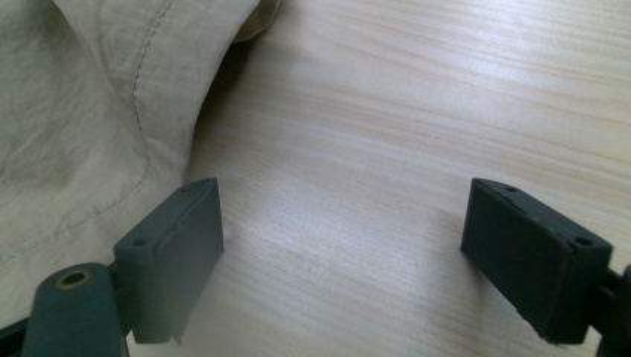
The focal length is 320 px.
The point at (579,76): more than 3 in from the lens or not? Answer yes or no.
yes
camera distance: the point at (407,30) less than the point at (558,152)? Answer yes or no.
no
Has the point at (334,192) got more than 2.5 in of space between it and the camera? Answer yes or no.
yes
